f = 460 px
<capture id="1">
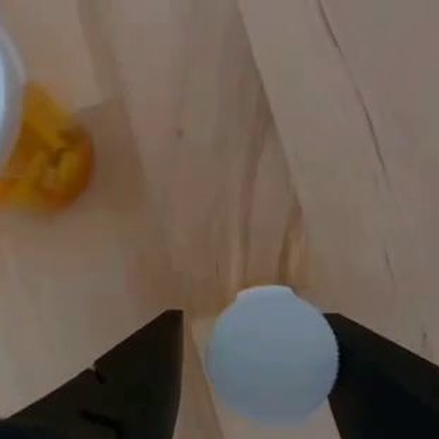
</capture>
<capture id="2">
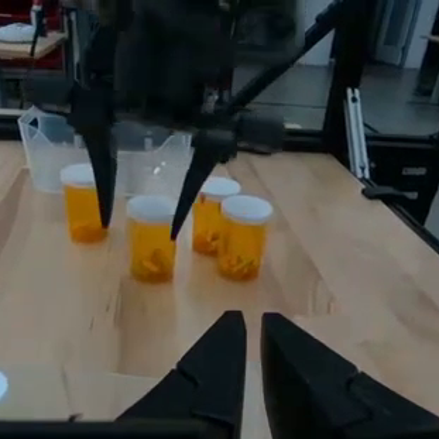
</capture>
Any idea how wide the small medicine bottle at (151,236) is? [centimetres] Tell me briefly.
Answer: My estimate is 3.5 centimeters.
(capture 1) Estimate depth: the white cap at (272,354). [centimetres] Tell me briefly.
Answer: Roughly 8.7 centimeters.
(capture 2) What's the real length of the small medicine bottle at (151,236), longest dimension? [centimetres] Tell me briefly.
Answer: close to 7.5 centimeters
